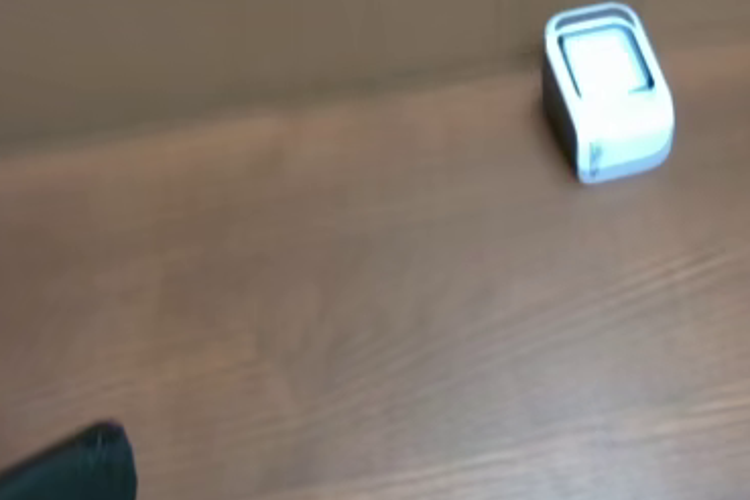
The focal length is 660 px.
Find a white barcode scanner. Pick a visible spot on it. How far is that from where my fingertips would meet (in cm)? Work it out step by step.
Where the fingertips would meet: at (460, 459), depth ≈ 9.5 cm
White barcode scanner: at (608, 102), depth ≈ 55.6 cm
Forward = object depth − fingertip depth = 55.6 − 9.5 = 46.1 cm
Right of the fingertips ≈ 12.0 cm
Down from the fingertips ≈ -13.8 cm
Total distance = √(forward² + right² + down²) = √(46.1² + 12.0² + (-13.8)²) = 49.6 cm
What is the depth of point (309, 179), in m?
0.599
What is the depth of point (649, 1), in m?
0.658
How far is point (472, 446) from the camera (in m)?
0.450
